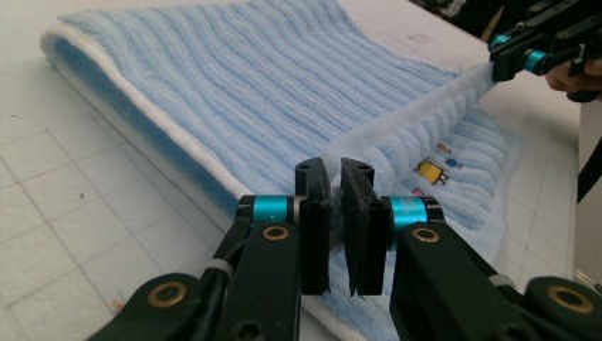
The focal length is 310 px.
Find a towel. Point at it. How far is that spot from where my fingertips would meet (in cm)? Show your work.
Where the fingertips would meet: at (327, 190), depth: about 11.4 cm
Towel: at (253, 85), depth: about 20.8 cm
Forward = object depth - fingertip depth = 20.8 - 11.4 = 9.4 cm
Right of the fingertips: about -4.2 cm
Down from the fingertips: about -6.5 cm
Total distance = sqrt(forward^2 + right^2 + down^2) = sqrt(9.4^2 + (-4.2)^2 + (-6.5)^2) = 12.2 cm
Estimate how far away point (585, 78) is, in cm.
26.1
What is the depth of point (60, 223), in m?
0.118
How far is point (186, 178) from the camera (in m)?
0.147
